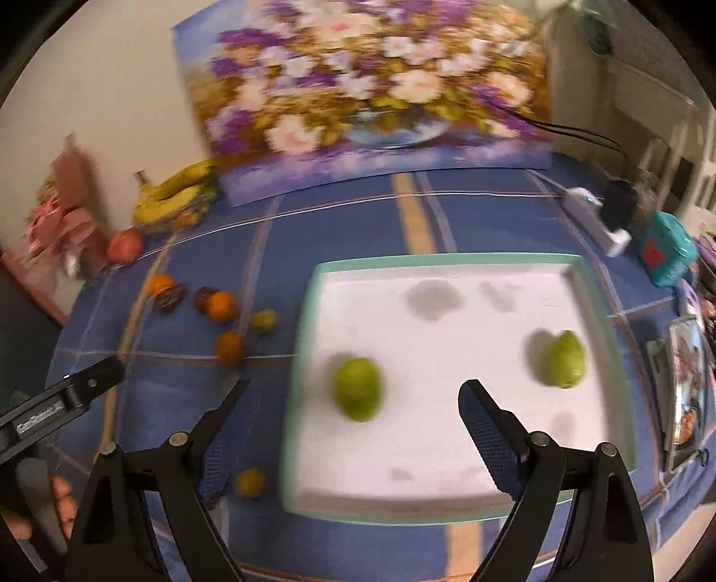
The picture puts the surface at column 323, row 299 at a depth of 28.0 cm.
In this image, the depth of the surface at column 567, row 182 is roughly 34.2 cm.
When the surface at column 517, row 444 and the surface at column 239, row 122 are compared by camera distance, the farther is the surface at column 239, row 122.
